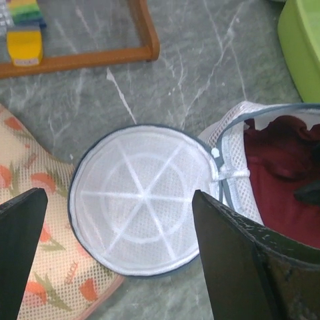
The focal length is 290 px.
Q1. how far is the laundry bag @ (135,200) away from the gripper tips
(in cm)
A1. 13.3

